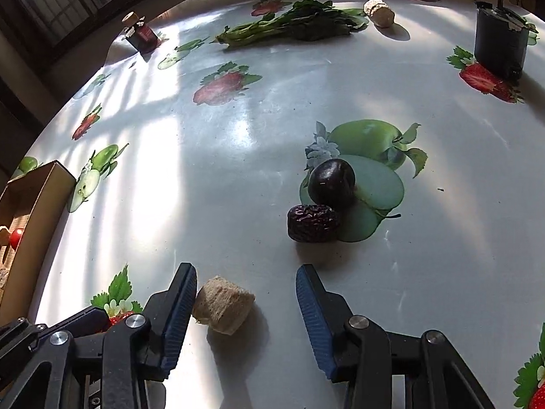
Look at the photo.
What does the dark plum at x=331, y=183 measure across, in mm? 25
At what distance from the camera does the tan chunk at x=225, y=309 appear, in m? 0.110
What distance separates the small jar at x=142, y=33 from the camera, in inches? 18.3
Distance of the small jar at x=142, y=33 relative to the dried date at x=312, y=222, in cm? 56.5
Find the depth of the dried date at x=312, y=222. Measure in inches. 4.8
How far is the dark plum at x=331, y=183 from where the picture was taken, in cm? 12.6
